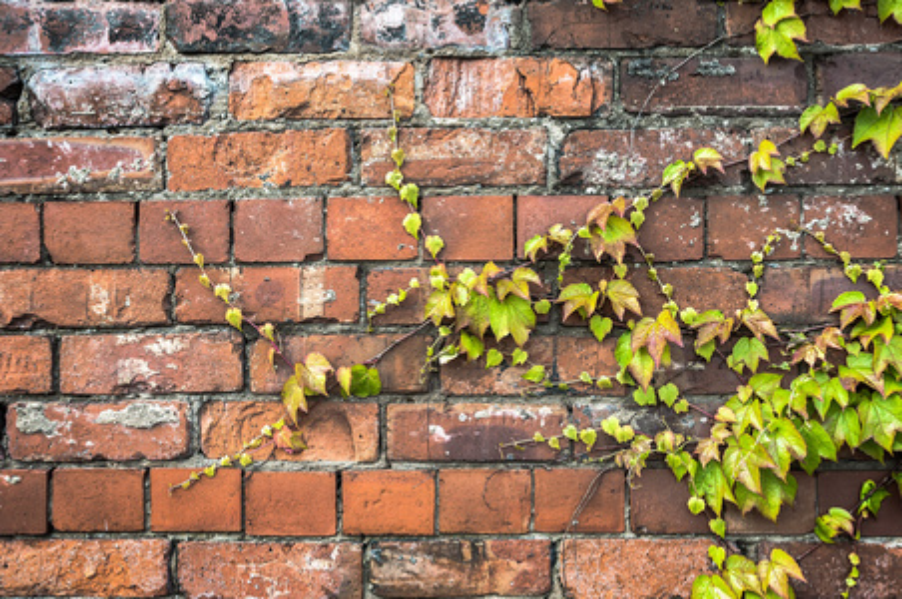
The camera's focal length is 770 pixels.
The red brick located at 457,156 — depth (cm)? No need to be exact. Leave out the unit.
92
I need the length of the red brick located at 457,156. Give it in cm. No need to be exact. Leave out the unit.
22
